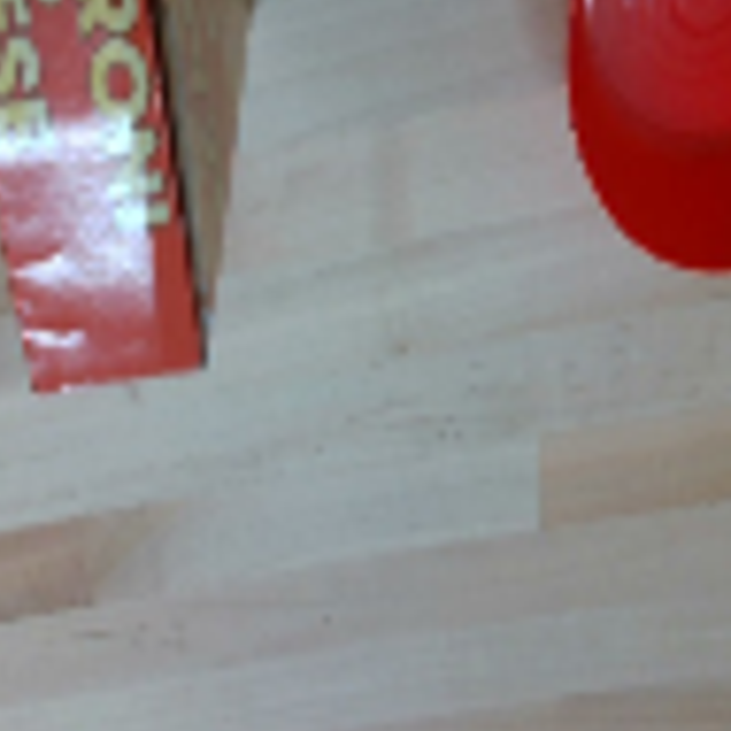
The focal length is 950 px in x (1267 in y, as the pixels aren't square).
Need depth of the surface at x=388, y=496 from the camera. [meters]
Looks like 0.405 m.
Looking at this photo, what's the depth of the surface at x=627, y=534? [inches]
It's 16.4 in away.
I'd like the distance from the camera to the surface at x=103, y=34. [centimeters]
The surface at x=103, y=34 sits about 16.5 cm away.
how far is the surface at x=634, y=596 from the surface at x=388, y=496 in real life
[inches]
About 4.6 in apart.
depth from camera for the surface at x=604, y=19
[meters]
Somewhere near 0.335 m.
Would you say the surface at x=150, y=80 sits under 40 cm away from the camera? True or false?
True.
